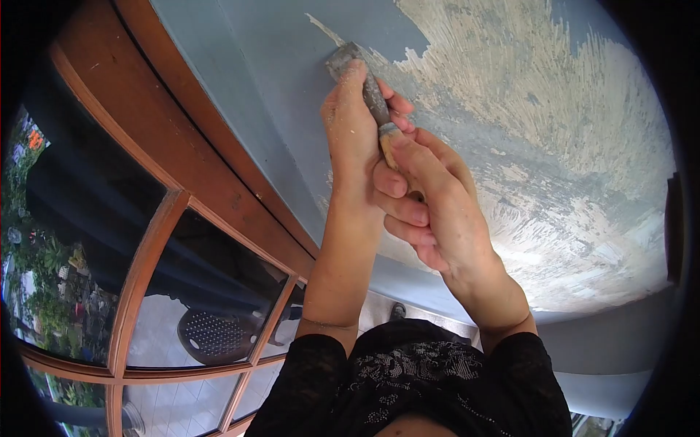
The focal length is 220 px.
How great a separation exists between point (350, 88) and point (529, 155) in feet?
0.621

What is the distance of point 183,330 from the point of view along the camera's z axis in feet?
3.061

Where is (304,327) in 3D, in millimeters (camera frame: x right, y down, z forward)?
(-47, 129, 271)

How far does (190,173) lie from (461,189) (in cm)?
25.8

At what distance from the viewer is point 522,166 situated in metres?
0.176

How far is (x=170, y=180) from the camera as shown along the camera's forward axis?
7.30 inches

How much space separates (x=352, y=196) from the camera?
0.593 feet

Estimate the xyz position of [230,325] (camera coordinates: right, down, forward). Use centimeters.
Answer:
(-70.5, 61.9, 121.9)

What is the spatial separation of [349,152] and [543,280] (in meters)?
0.523

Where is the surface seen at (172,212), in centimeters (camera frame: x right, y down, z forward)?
(-19.1, -1.9, 20.1)

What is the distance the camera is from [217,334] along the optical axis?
1.084 metres

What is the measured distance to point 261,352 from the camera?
48.6 centimetres

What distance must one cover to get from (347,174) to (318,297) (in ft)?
0.496

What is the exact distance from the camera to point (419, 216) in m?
0.140

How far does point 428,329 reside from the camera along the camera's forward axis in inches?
15.29

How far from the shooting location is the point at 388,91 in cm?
14.9

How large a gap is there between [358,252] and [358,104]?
0.136 m
